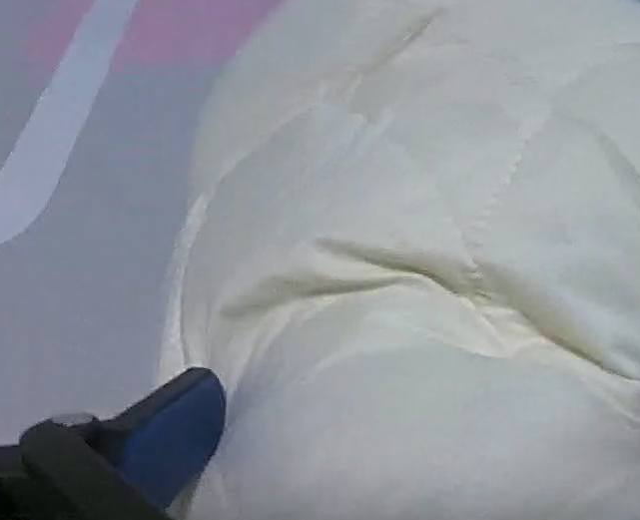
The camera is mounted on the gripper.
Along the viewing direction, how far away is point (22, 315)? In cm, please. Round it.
The camera is 22 centimetres from point (22, 315).
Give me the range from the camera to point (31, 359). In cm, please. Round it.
21 centimetres or so.
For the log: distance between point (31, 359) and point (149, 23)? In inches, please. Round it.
I get 8 inches.
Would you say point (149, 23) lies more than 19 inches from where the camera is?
no
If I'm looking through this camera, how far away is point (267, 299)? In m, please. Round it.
Point (267, 299) sits about 0.15 metres away.
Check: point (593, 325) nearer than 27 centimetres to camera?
yes
